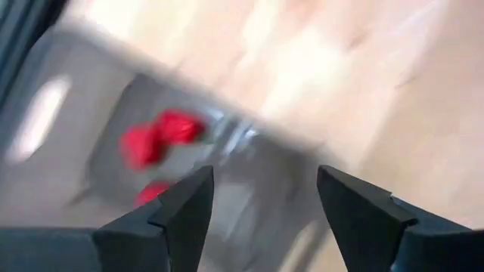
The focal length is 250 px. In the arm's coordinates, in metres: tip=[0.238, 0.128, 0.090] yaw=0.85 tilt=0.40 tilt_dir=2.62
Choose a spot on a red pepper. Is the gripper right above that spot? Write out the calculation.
Red pepper: at (180, 127)
Going straight down, the gripper lands at: (266, 166)
Error right in the picture ~ -0.059 m
Error up in the picture ~ 0.031 m
Picture right, in the arm's axes = (cos(yaw), sin(yaw)) = (cos(0.85), sin(0.85)) = (0.660, 0.751)
Picture up, in the arm's axes = (-sin(yaw), cos(yaw)) = (-0.751, 0.660)
Move = error right * picture right + error up * picture up = -0.059 * (0.660, 0.751) + 0.031 * (-0.751, 0.660) = (-0.062, -0.024) m
Target = tip + move = (0.238, 0.128) + (-0.062, -0.024) = (0.176, 0.104) m
Distance to move = sqrt((-0.062)**2 + (-0.024)**2) = 0.066 m
Lined up (within 0.02 m)? 0.066 >= 0.02, so no
